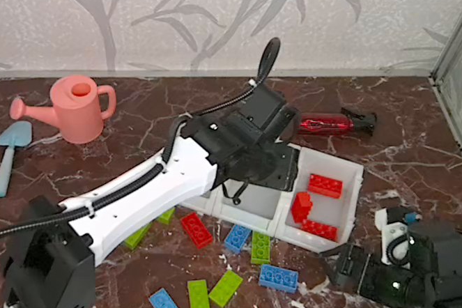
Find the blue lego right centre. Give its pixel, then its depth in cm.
(270, 276), 89.9 cm
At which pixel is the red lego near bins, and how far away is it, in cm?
(193, 226), 95.7 cm
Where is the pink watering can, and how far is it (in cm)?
(74, 98), 103.6 cm
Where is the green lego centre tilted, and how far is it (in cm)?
(224, 288), 88.9 cm
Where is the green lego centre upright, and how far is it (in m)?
(198, 299), 0.885 m
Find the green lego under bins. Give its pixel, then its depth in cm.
(260, 241), 93.6 cm
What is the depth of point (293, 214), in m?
0.98
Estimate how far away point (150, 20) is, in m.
1.16
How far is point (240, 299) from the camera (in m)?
0.89
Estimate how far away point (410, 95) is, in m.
1.20
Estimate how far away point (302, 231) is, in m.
0.93
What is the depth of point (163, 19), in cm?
115.7
